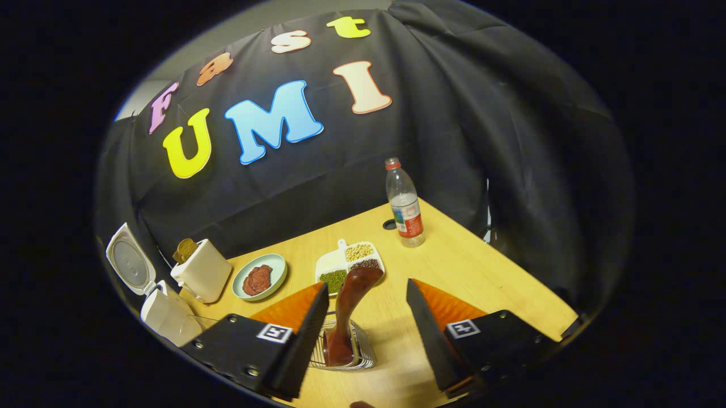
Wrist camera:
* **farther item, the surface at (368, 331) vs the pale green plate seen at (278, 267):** the pale green plate seen at (278, 267)
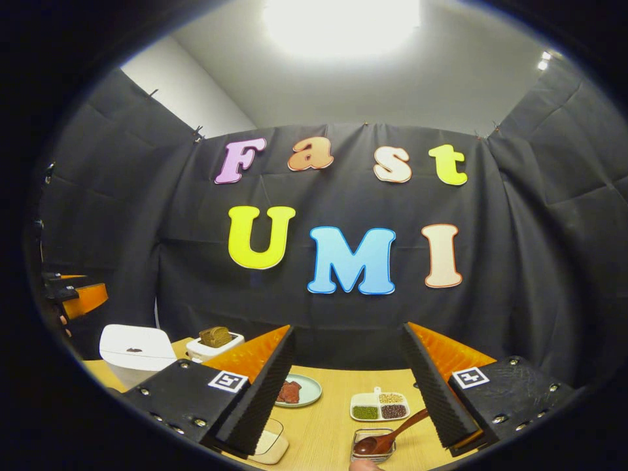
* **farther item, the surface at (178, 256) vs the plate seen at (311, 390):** the surface at (178, 256)
